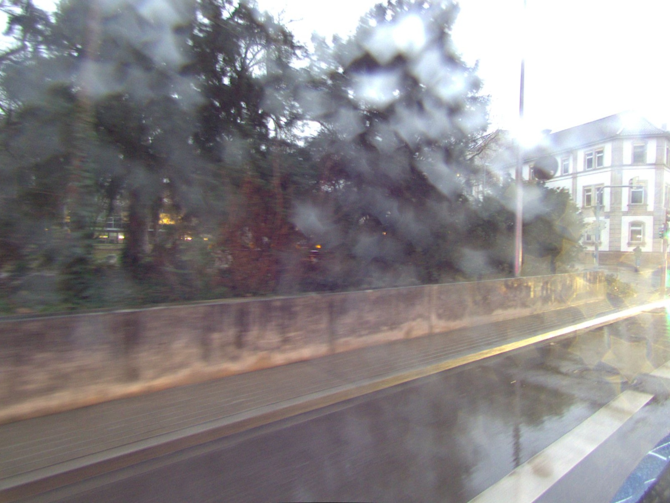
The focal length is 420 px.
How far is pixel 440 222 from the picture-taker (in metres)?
9.47

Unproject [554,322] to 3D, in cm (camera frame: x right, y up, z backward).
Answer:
(430, -133, -823)

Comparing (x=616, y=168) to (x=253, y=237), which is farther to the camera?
(x=616, y=168)

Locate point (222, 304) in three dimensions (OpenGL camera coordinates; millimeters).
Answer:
(-1731, -789, -6397)

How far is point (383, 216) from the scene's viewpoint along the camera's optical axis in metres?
9.44

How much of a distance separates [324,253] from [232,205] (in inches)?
73.9

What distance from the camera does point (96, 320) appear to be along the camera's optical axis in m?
6.50

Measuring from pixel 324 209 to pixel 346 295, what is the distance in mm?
1589

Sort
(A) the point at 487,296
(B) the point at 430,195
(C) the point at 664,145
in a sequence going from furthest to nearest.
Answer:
(C) the point at 664,145 > (B) the point at 430,195 > (A) the point at 487,296

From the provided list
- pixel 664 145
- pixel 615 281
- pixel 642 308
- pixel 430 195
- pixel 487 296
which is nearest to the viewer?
pixel 487 296

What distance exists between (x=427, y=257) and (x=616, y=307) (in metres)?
4.98

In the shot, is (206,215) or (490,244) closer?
(206,215)

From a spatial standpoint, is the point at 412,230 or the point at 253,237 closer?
the point at 253,237

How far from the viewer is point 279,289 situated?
22.7 feet

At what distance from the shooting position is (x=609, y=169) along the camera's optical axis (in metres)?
42.5

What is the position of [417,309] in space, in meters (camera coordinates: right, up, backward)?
(1.28, -0.87, -6.49)

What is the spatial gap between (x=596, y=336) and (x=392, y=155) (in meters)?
8.23

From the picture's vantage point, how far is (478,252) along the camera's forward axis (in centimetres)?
1339

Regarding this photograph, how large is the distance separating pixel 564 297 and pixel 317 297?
6529mm

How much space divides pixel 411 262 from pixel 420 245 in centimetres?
64

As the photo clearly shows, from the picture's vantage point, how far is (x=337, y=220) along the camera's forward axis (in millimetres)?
7882

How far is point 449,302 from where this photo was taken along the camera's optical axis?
23.2 ft

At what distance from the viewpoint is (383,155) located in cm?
796
